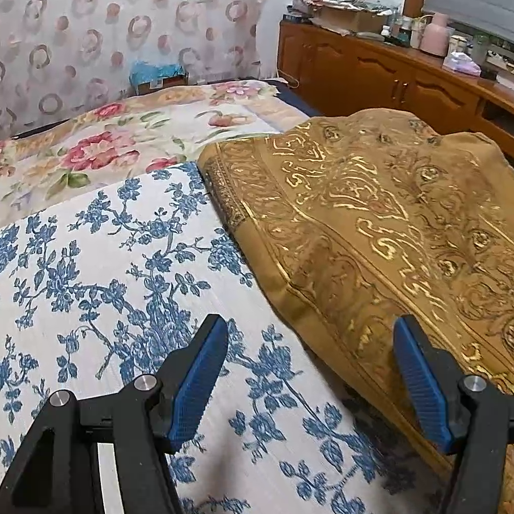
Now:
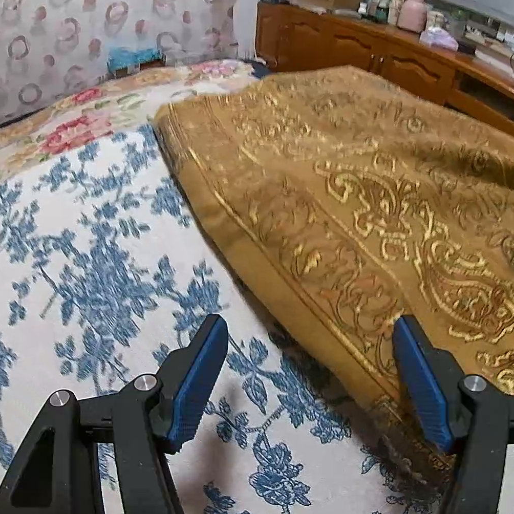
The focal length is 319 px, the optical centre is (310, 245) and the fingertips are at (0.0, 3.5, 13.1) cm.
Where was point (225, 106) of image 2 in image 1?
[272, 150]
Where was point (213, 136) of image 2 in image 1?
[264, 189]
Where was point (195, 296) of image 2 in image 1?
[267, 363]
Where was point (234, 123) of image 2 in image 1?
[284, 173]
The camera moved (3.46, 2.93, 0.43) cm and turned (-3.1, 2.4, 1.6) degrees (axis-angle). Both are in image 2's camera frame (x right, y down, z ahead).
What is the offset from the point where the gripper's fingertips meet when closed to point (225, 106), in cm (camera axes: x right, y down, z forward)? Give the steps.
Same point in image 1: (272, 150)
Lens distortion: too large to triangulate
Depth ≈ 28.1 cm
Right of the camera ≈ -8.3 cm
Down from the camera ≈ -13.6 cm
From the fingertips = (right, down, depth) - fingertips = (-8.3, -13.6, 28.1) - (0.0, 3.5, 13.1) = (-8.3, -17.1, 15.0) cm
Between the fingers? no
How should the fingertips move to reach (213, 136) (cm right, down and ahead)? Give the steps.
Same point in image 1: (264, 189)
Lens distortion: too large to triangulate
Depth ≈ 24.2 cm
Right of the camera ≈ -8.0 cm
Down from the camera ≈ -8.9 cm
From the fingertips = (right, down, depth) - fingertips = (-8.0, -8.9, 24.2) - (0.0, 3.5, 13.1) = (-8.0, -12.4, 11.1) cm
Between the fingers? no
